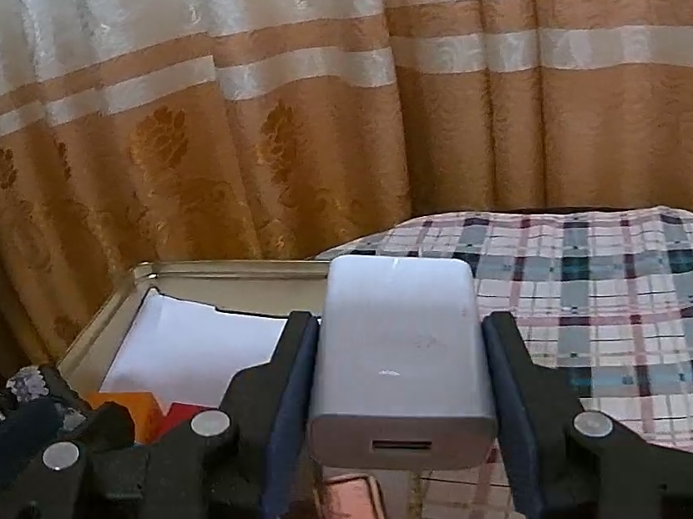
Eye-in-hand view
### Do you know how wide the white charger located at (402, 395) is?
Best guess: 3.7cm.

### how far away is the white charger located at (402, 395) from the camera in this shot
Depth: 9.9cm.

